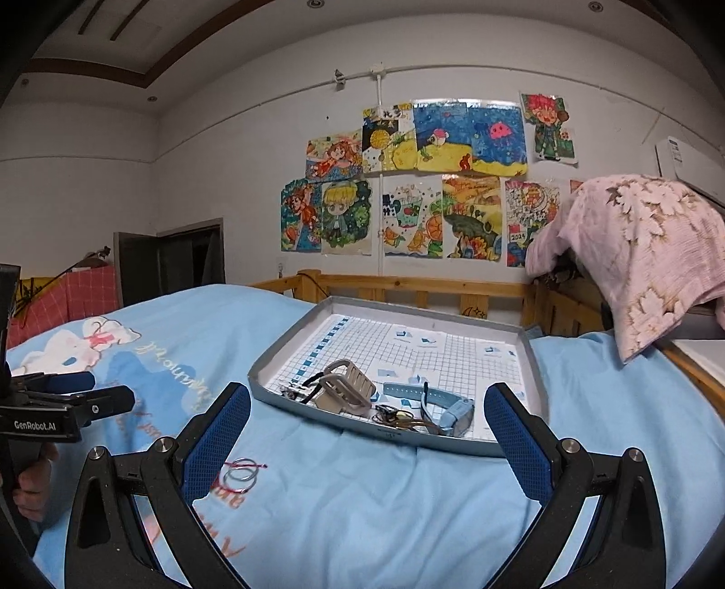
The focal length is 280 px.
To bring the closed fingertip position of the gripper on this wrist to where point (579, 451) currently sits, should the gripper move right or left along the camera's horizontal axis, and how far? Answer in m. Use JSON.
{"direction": "right", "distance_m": 0.060}

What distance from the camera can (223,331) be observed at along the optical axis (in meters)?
0.390

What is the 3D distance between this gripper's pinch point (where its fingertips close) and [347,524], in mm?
128

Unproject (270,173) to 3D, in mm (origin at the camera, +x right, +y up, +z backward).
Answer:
(-511, 721, -1331)

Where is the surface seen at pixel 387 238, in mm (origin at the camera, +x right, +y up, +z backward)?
(99, 294, -1195)

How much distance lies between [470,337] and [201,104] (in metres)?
2.356

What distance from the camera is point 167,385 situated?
0.910 feet

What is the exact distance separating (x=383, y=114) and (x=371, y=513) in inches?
54.61

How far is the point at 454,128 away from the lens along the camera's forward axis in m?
0.989

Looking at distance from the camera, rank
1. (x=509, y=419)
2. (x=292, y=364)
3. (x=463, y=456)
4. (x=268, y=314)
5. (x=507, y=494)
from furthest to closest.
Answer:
(x=268, y=314) > (x=292, y=364) > (x=463, y=456) > (x=507, y=494) > (x=509, y=419)

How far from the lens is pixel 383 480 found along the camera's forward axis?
20.5cm

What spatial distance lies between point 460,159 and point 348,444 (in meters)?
1.153

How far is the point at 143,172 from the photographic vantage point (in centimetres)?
171.5

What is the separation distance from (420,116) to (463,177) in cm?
35.4

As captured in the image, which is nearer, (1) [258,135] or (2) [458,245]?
(2) [458,245]

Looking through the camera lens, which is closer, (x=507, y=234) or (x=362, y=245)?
(x=507, y=234)

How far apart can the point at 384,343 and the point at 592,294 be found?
613mm

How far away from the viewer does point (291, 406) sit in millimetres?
284

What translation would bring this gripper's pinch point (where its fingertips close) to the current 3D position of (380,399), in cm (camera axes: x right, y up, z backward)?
(1.7, -7.3, -18.6)

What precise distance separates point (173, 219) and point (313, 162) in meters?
1.309

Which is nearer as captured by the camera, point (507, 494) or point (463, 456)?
point (507, 494)

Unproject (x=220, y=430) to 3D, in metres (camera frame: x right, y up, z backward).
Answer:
(-0.047, -0.041, -0.076)

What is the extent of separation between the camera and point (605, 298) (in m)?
0.373

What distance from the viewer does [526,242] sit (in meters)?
0.994

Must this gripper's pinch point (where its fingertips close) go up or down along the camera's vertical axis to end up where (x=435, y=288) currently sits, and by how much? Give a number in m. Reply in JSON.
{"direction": "up", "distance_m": 0.110}

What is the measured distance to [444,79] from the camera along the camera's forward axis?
0.939 metres

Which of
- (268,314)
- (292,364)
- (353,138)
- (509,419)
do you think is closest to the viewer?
(509,419)
